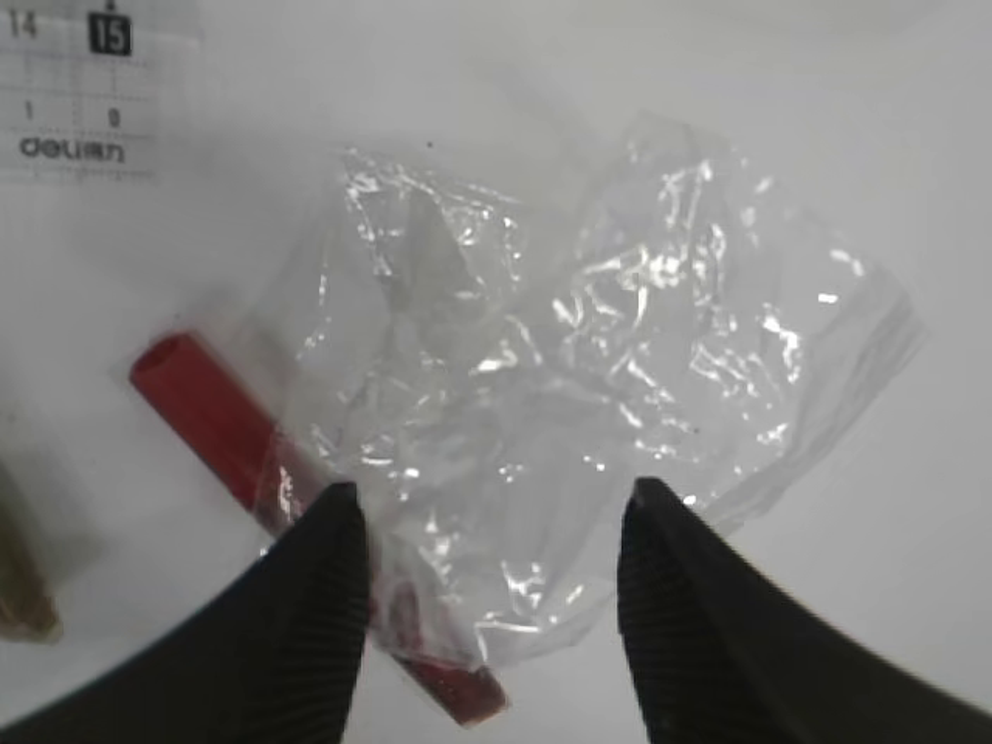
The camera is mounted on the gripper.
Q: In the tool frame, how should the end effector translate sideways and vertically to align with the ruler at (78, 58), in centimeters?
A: 5.3 centimetres left; 6.6 centimetres up
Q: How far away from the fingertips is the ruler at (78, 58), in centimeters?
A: 8.5 centimetres
